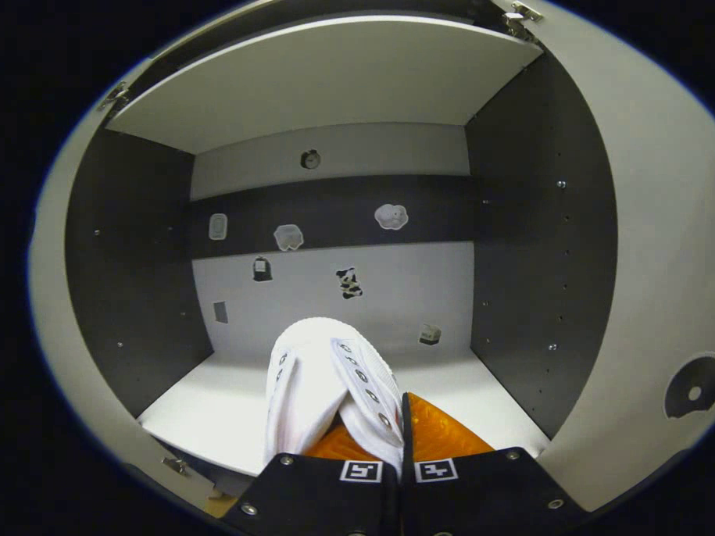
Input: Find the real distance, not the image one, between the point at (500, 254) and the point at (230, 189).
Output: 42.6 centimeters
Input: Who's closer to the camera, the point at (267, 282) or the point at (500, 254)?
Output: the point at (500, 254)
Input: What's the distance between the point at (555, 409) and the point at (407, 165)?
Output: 39.9 centimeters
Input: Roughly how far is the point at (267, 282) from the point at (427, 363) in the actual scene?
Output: 30.3 centimeters
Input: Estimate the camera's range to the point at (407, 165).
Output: 34.6 centimeters
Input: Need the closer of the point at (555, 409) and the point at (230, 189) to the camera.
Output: the point at (555, 409)
